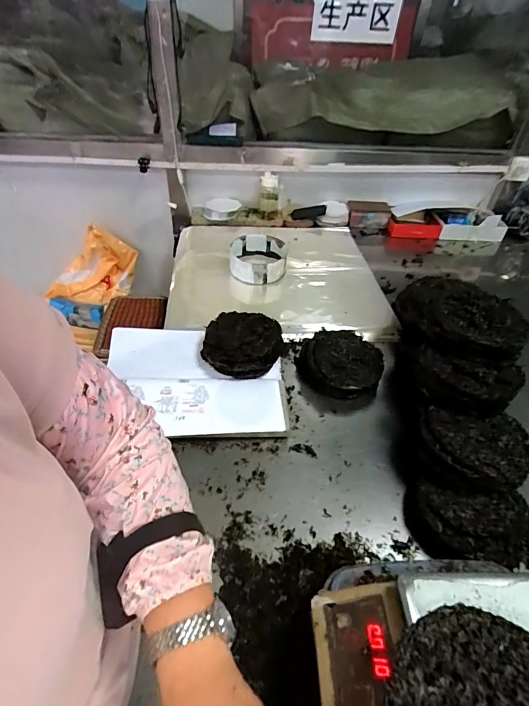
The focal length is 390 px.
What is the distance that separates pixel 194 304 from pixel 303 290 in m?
0.411

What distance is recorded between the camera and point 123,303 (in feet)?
5.196

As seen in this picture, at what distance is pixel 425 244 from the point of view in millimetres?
1733

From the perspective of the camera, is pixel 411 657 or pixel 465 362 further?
pixel 465 362

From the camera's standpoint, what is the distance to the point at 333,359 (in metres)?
1.052

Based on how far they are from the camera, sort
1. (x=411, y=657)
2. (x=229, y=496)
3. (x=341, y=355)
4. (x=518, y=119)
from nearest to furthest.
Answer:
(x=411, y=657) → (x=229, y=496) → (x=341, y=355) → (x=518, y=119)

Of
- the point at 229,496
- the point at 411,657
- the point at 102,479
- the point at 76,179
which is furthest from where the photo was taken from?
the point at 76,179

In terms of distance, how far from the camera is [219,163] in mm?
1543

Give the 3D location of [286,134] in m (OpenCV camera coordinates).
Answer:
(0.097, -0.960, 1.717)

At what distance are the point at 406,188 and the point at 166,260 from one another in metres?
1.132

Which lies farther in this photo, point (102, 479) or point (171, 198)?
point (171, 198)

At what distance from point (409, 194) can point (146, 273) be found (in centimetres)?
127.2

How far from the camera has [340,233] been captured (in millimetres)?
1676

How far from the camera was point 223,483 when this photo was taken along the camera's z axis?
0.845 m

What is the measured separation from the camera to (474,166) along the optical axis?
169.6 cm

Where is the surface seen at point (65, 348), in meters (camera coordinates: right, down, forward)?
(-0.152, -0.003, 0.291)

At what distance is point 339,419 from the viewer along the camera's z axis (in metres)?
1.020

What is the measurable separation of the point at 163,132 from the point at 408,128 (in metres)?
1.001

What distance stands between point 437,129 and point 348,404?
1.334 metres

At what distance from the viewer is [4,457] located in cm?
21.5

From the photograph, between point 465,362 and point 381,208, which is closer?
point 465,362

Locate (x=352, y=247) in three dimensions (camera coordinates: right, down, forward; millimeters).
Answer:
(369, -443, 1642)

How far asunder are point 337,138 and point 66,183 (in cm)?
117.7
